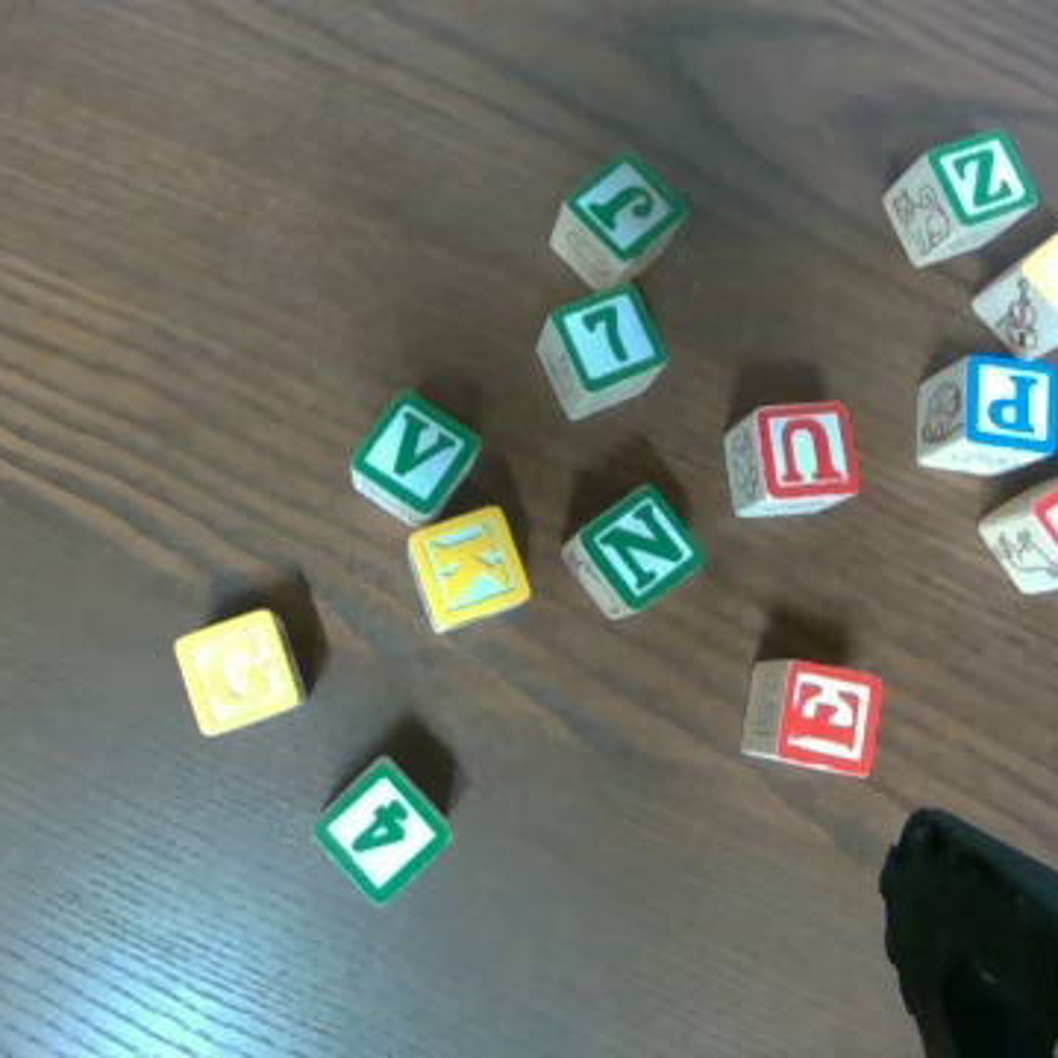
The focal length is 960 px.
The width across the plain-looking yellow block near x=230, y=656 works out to 1.2 inches.
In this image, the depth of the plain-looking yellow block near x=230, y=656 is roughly 11.1 inches.
